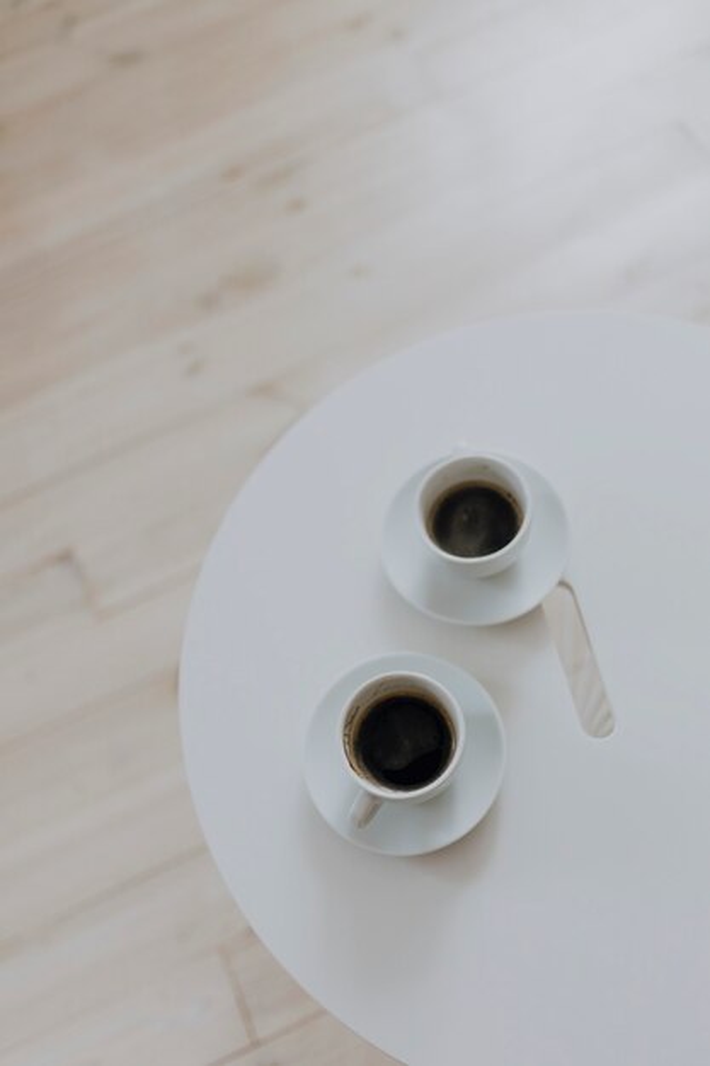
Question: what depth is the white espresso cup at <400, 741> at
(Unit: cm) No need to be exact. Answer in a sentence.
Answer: The camera is separated from the white espresso cup at <400, 741> by 130 cm.

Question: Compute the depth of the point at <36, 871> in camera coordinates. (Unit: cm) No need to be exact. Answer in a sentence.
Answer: From the lens, the point at <36, 871> is about 174 cm away.

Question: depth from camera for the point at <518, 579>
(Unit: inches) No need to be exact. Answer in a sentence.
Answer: Seen from the camera, the point at <518, 579> lies at a depth of 54 in.

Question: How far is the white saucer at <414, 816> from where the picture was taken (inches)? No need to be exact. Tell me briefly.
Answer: The white saucer at <414, 816> sits 51 in from the camera.

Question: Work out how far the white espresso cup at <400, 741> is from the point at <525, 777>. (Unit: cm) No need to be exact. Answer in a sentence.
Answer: The 3D distance between the white espresso cup at <400, 741> and the point at <525, 777> comes to 9 cm.

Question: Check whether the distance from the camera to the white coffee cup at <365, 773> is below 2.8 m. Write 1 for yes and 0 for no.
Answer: 1

